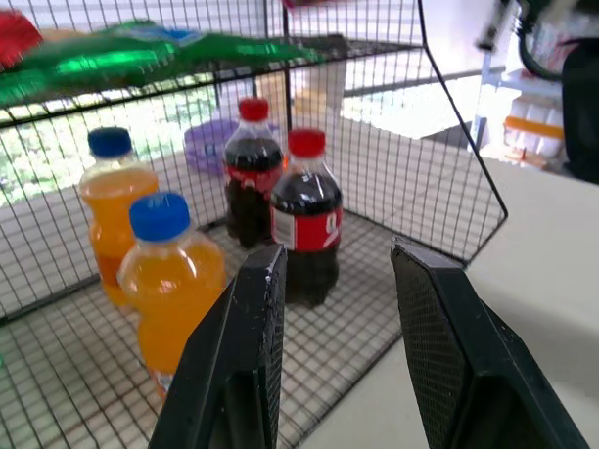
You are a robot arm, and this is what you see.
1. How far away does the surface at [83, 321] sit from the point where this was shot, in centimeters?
~33.1 cm
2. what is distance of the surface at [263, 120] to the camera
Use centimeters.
~36.6 cm
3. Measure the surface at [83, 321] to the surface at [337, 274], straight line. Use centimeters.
~22.4 cm
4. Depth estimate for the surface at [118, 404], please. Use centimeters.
~26.7 cm
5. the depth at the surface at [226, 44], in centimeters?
~18.4 cm
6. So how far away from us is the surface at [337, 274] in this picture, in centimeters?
~35.1 cm
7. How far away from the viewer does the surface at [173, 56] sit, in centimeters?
~16.4 cm
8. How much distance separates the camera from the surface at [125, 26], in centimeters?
~19.0 cm
